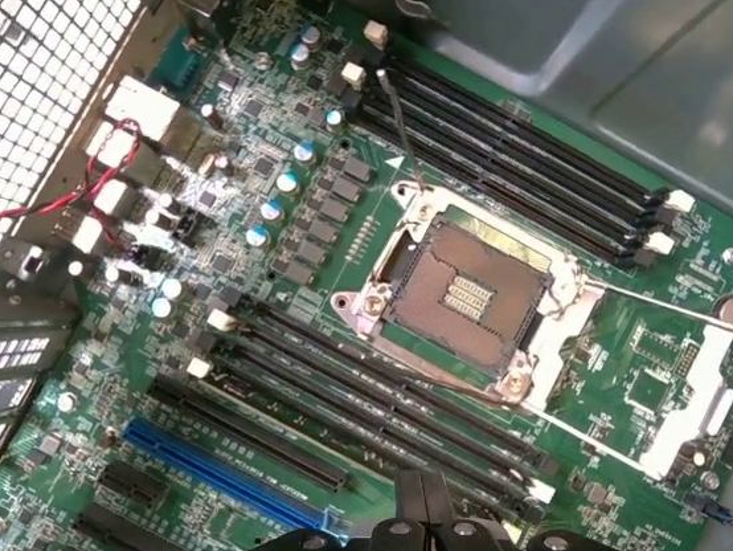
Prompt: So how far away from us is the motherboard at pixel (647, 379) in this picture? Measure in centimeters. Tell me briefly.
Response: From where the picture was taken, the motherboard at pixel (647, 379) is about 22.8cm away.

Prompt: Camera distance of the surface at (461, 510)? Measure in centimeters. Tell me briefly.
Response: In this image, the depth of the surface at (461, 510) is roughly 21.7cm.

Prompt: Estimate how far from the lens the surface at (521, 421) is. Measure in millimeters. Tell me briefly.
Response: From where the picture was taken, the surface at (521, 421) is about 226mm away.

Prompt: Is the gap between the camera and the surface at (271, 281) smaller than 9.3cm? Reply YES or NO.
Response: NO

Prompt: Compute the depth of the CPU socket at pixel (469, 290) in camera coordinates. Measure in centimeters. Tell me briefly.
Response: The depth of the CPU socket at pixel (469, 290) is 23.0cm.

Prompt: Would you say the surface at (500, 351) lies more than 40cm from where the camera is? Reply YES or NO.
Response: NO

